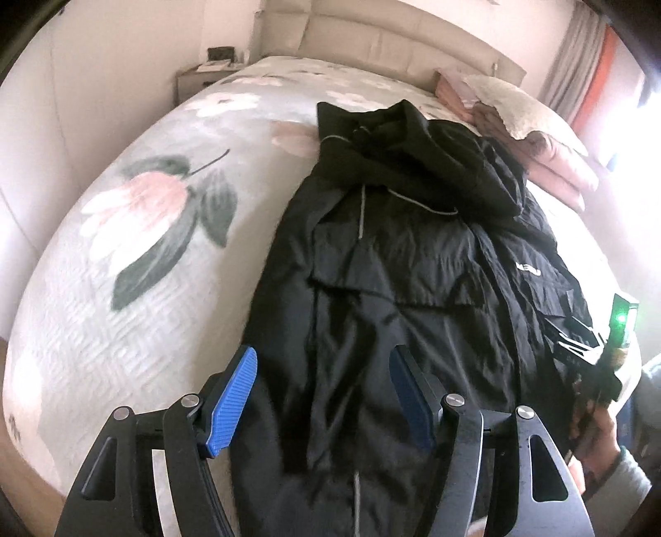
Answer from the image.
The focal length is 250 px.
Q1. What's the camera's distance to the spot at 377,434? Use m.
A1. approx. 0.144 metres

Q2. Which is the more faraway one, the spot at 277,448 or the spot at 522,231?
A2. the spot at 522,231

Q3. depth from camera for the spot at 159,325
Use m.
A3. approx. 0.168 metres

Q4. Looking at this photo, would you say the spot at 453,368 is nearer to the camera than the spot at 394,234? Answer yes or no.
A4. yes

